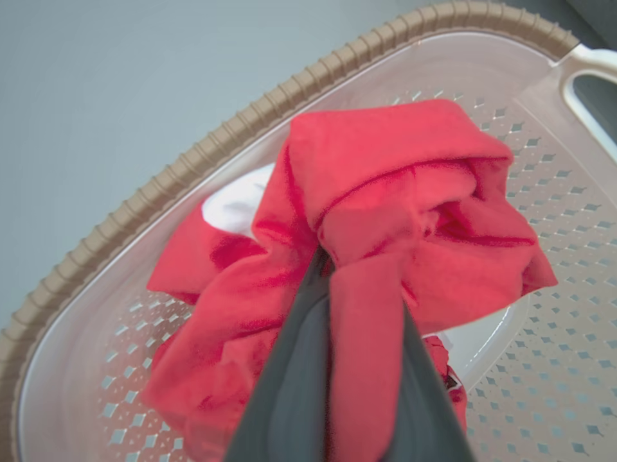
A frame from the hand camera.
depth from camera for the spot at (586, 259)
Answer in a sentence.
The spot at (586, 259) appears at a camera distance of 186mm.
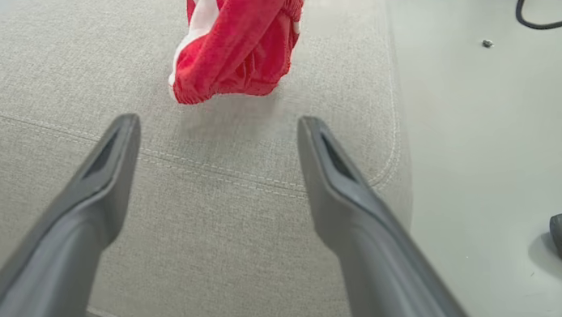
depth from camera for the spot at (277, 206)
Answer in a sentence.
The spot at (277, 206) appears at a camera distance of 315mm.
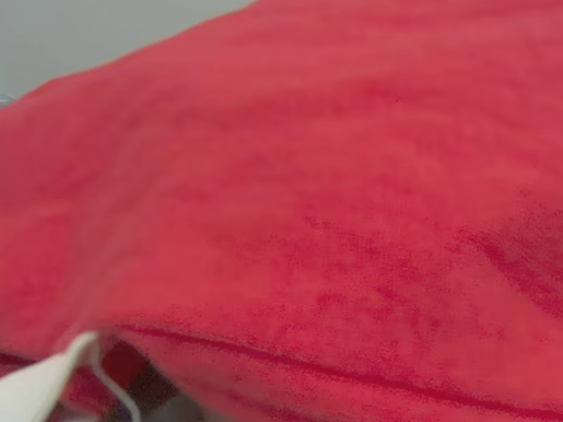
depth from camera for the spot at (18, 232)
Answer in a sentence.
The spot at (18, 232) appears at a camera distance of 105mm.
